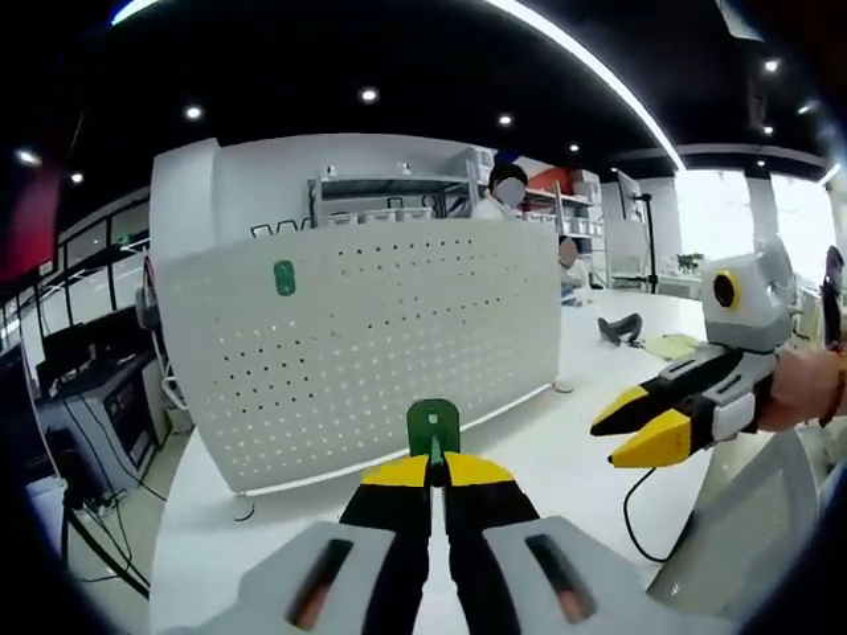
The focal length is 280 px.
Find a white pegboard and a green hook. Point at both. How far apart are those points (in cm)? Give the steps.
White pegboard: pixel (384, 351), depth ≈ 39.9 cm
Green hook: pixel (433, 427), depth ≈ 12.7 cm
Offset across the image ≈ 6.9 cm
Depth offset = 39.9 − 12.7 = 27.2 cm
Straight-line distance = √(offset across the image² + depth offset²) = √(6.9² + 27.2²) = 28.1 cm
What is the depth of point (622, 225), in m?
3.893
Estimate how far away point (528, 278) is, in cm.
51.5
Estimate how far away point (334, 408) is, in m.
0.375
